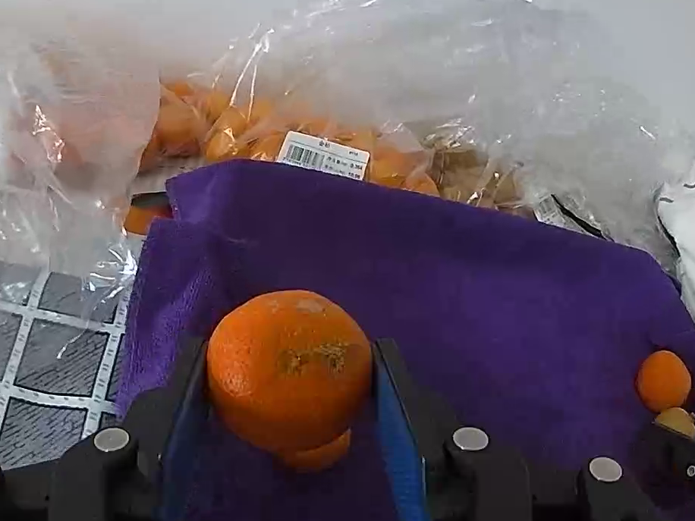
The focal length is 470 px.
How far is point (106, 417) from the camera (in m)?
0.16
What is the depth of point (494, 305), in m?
0.26
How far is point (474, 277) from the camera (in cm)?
27.2
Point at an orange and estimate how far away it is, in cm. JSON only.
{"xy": [290, 361], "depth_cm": 10.1}
